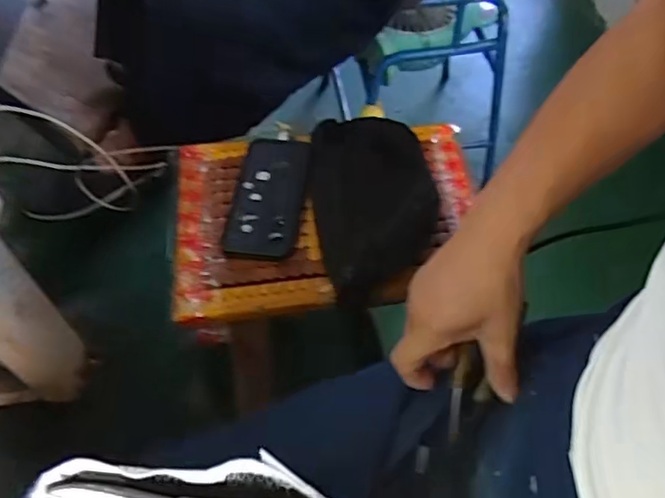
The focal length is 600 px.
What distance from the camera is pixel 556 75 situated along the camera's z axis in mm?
1896

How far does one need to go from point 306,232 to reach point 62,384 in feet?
1.890

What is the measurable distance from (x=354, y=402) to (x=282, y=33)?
0.634 m

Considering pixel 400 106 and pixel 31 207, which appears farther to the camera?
pixel 400 106

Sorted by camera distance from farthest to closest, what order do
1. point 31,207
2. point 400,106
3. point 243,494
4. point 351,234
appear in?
point 400,106, point 31,207, point 351,234, point 243,494

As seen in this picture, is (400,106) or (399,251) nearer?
(399,251)

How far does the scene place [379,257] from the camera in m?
0.637

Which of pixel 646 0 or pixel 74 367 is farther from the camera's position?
pixel 74 367

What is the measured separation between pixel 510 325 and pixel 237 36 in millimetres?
674

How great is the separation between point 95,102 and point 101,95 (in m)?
0.022

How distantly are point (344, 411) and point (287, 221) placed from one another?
25.5cm

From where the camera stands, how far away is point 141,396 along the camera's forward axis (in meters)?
1.103

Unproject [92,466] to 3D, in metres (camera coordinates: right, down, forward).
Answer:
(-0.139, 0.126, 0.370)

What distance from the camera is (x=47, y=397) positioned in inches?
39.97

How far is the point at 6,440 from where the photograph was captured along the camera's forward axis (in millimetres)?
1151

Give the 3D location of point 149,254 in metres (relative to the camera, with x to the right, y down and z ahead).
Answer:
(-0.376, 0.010, 1.263)

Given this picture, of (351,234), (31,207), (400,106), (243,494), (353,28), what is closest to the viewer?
(243,494)

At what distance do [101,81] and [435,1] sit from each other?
0.786m

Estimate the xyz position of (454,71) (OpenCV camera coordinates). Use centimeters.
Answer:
(32.9, -48.0, 156.7)

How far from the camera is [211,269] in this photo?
66.0 centimetres

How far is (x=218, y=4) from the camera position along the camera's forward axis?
0.863 meters

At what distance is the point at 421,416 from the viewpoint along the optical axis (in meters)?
0.462

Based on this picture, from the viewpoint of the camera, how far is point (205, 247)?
0.674 meters
